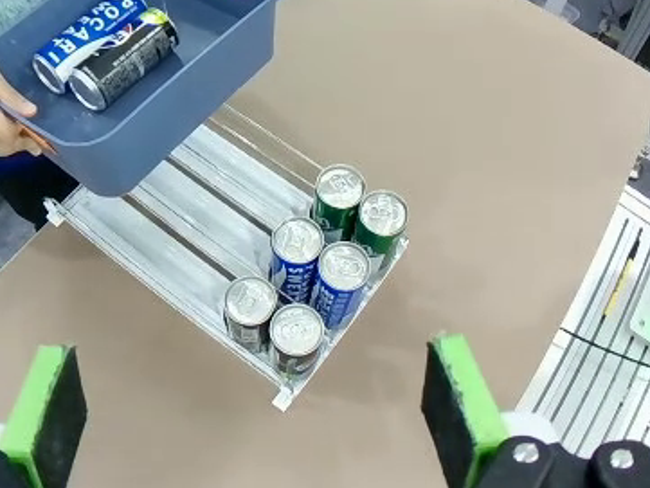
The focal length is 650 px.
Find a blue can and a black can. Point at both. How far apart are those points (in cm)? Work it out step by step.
Blue can: at (54, 63), depth ~ 63.4 cm
Black can: at (146, 42), depth ~ 64.2 cm
Gap in the image plane ~ 9.6 cm
Depth gap = 64.2 - 63.4 = 0.8 cm
Total distance = sqrt(gap in the image plane**2 + depth gap**2) = sqrt(9.6**2 + 0.8**2) = 9.6 cm
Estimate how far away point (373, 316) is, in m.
0.736
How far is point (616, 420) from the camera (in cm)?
77.3
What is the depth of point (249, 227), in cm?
79.2
